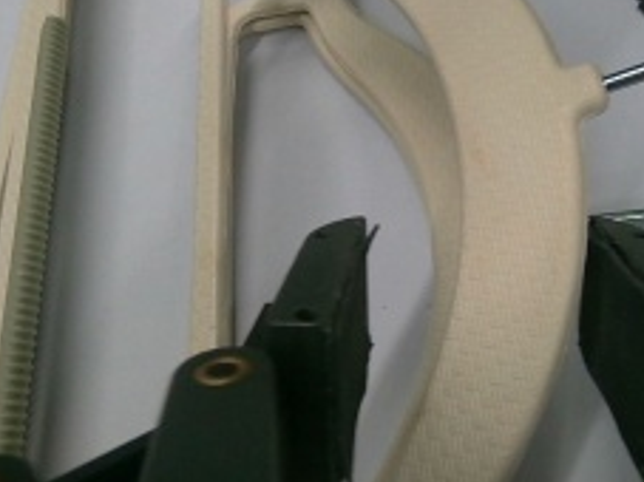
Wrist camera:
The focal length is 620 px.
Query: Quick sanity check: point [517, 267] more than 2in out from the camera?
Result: yes
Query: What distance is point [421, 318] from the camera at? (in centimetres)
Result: 12.6
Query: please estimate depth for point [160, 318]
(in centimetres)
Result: 14.4
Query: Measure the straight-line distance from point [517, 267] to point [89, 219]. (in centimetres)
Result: 11.2
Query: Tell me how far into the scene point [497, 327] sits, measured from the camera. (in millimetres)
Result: 97
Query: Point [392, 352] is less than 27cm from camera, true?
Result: yes
